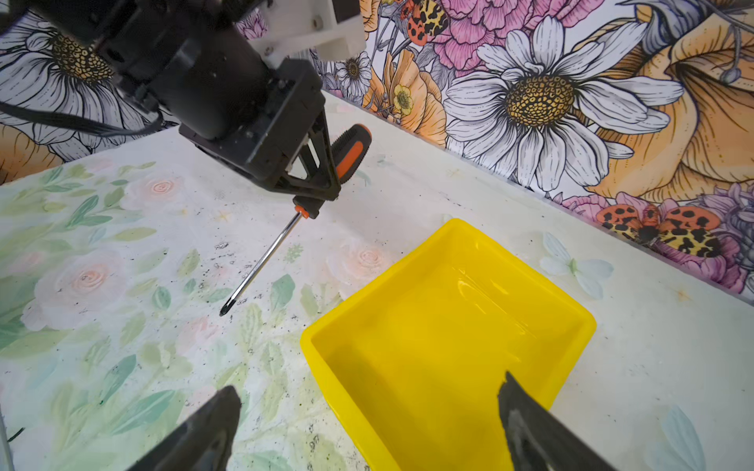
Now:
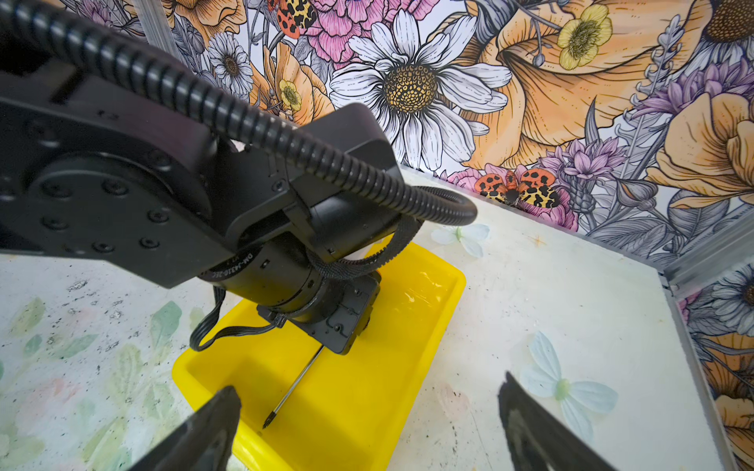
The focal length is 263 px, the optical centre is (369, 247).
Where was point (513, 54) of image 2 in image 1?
[691, 67]
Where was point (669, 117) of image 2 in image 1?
out of view
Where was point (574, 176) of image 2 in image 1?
[750, 224]
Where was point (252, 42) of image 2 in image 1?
[377, 49]
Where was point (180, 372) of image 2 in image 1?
[307, 341]
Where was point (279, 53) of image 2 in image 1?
[401, 59]
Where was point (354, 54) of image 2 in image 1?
[480, 62]
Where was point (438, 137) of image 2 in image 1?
[562, 155]
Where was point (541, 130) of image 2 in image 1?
[713, 161]
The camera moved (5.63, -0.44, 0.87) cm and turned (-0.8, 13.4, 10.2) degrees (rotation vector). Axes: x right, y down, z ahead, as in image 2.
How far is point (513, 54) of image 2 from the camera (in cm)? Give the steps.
Same point in image 1: (691, 67)
Lens distortion: small, but non-square pixels can throw off triangulation
Depth by eye ≈ 39.9 cm
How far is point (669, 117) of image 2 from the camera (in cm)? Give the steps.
Same point in image 1: out of view, so can't triangulate
Depth by eye ≈ 36.9 cm
